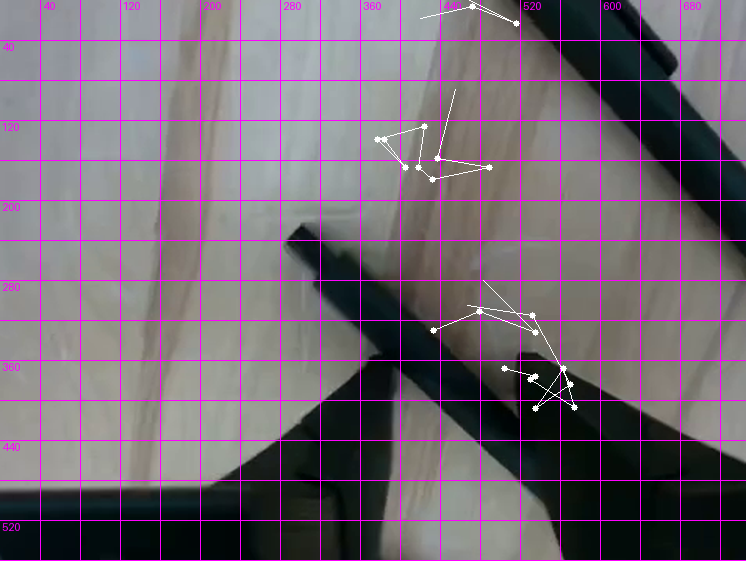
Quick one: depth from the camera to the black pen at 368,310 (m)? 0.089
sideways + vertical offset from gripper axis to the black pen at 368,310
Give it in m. 0.016 left / 0.021 up
